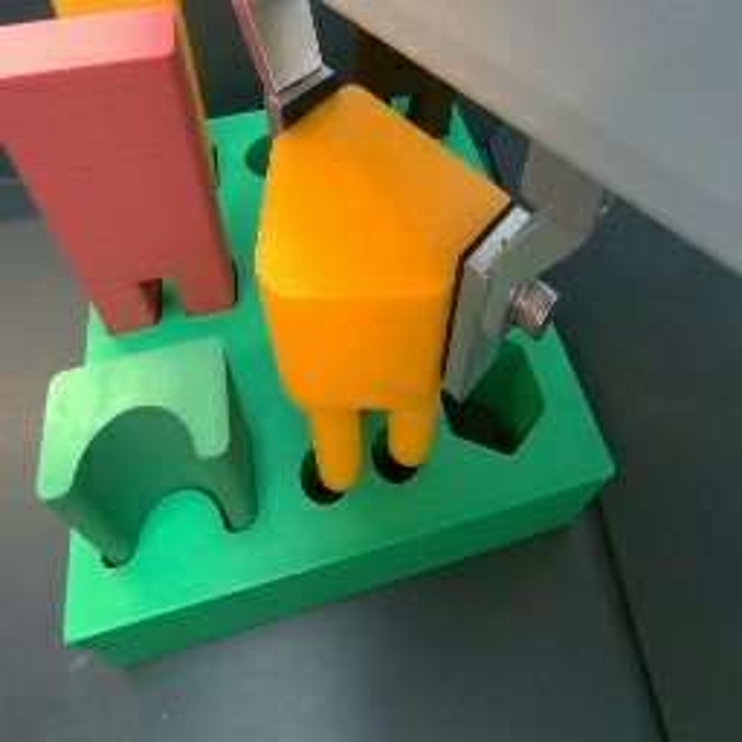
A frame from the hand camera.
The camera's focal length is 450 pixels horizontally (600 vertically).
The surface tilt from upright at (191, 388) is 88°.
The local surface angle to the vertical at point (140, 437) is 3°.
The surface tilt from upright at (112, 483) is 0°.
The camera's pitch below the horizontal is 57°.
